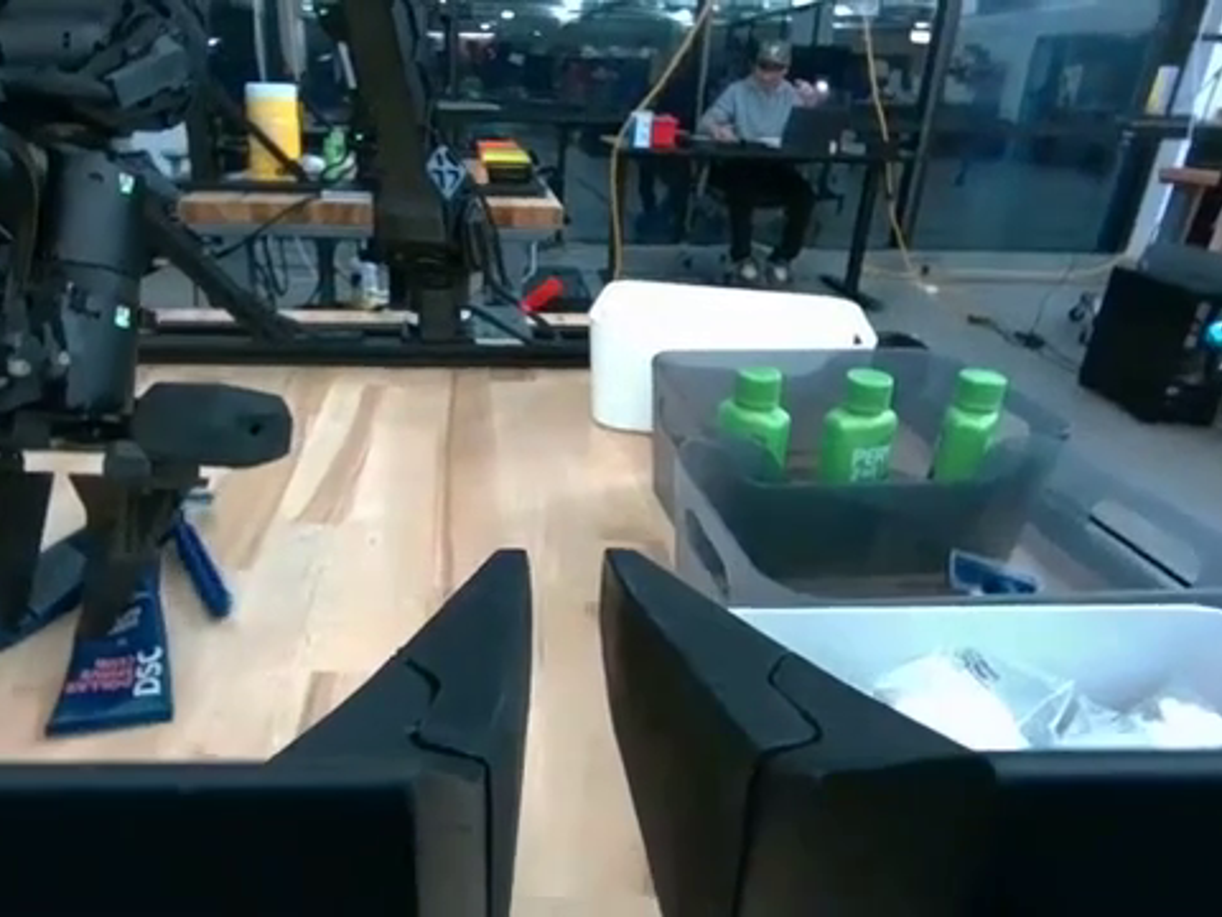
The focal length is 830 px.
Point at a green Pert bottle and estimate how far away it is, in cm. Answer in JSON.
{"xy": [752, 419], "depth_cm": 42.0}
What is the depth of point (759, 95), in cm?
354.9
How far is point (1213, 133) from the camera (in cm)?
334.6
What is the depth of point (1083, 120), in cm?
414.7
